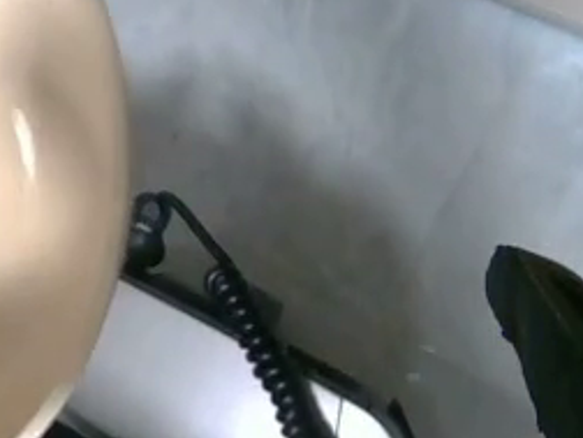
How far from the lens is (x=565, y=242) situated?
0.63m

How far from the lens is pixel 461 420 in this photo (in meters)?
0.64

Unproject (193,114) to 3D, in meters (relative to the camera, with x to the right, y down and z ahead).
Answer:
(-0.086, -0.089, 0.658)

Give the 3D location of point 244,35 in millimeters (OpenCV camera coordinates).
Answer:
(-42, -152, 653)

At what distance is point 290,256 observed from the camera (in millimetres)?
651

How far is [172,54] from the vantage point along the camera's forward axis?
0.66m

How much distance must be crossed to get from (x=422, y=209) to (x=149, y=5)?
0.938 feet

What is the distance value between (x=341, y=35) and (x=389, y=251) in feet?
0.58

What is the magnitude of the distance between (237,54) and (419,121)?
0.520ft

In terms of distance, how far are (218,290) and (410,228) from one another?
9.73 inches

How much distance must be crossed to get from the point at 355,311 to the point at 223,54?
24.1cm

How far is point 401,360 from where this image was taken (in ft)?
2.10

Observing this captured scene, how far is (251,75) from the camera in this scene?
2.142 ft

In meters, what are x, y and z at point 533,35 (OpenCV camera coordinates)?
(0.178, -0.137, 0.633)

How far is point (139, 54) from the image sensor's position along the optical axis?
26.11 inches

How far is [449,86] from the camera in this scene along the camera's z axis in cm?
63.8

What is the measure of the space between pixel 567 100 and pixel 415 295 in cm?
18.4

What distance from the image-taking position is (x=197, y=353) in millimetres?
424
